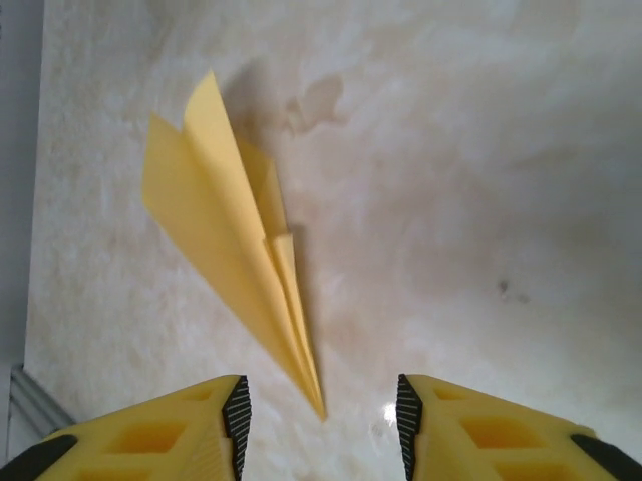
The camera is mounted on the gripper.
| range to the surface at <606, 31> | 0.123 m |
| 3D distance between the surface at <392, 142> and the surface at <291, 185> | 0.063 m |
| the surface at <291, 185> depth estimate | 0.212 m |
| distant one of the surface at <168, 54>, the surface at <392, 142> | The surface at <168, 54> |
